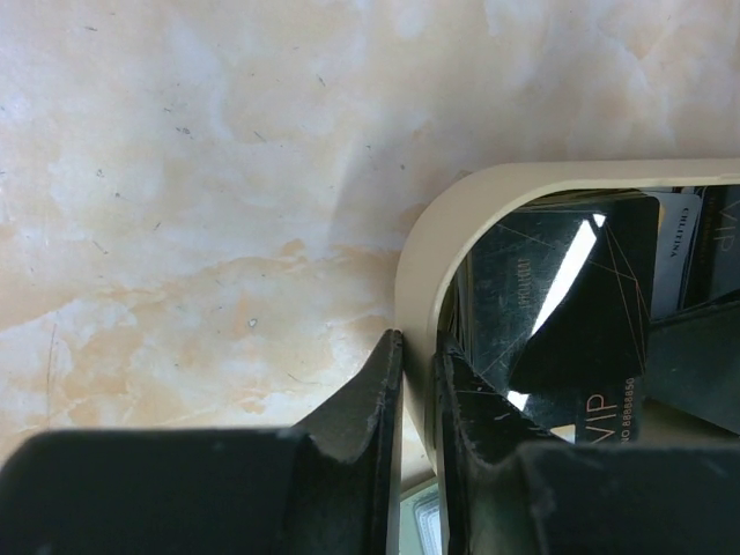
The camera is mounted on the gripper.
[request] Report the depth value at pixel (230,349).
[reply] 15.6 cm
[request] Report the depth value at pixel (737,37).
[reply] 16.2 cm
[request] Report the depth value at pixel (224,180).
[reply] 13.9 cm
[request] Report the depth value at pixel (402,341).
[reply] 14.3 cm
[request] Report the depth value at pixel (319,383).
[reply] 16.7 cm
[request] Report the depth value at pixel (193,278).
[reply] 14.6 cm
